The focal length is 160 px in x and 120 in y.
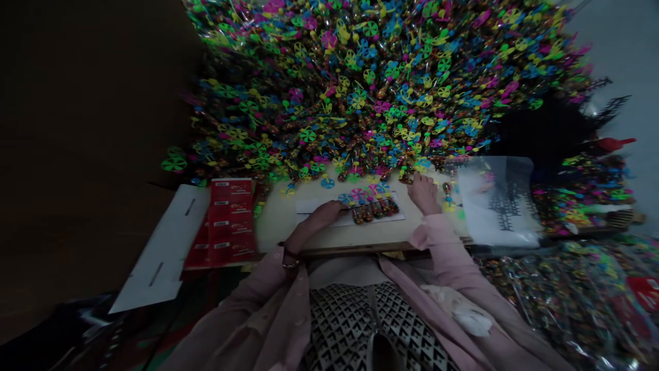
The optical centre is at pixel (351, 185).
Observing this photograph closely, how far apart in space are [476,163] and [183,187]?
0.885 m

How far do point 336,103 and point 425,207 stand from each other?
1.602ft

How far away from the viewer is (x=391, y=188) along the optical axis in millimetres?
530

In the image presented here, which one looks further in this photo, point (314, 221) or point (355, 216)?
point (355, 216)

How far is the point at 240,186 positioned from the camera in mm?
429

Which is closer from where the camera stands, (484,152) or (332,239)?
(332,239)

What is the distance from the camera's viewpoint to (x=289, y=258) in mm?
325

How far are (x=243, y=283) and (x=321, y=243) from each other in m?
0.164

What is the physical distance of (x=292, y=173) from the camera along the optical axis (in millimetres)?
487

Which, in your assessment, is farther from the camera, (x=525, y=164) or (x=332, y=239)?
(x=525, y=164)

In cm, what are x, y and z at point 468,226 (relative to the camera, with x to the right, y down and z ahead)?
(36.8, 17.2, 51.3)

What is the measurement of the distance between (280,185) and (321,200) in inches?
5.54

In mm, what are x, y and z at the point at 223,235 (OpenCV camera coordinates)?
(-302, 159, 385)

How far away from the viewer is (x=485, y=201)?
560 millimetres

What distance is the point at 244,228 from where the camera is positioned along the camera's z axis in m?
0.410

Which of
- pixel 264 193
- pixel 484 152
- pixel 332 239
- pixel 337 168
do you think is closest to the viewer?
pixel 332 239

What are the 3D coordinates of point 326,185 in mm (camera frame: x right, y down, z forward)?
(-79, 5, 507)

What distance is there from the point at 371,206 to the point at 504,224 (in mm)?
462

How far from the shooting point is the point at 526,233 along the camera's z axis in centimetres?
53.1

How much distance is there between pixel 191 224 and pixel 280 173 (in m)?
0.265

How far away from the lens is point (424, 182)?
18.10 inches

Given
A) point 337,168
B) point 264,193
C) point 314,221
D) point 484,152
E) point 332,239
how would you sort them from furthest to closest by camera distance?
1. point 484,152
2. point 337,168
3. point 264,193
4. point 332,239
5. point 314,221

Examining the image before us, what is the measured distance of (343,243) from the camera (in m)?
0.431
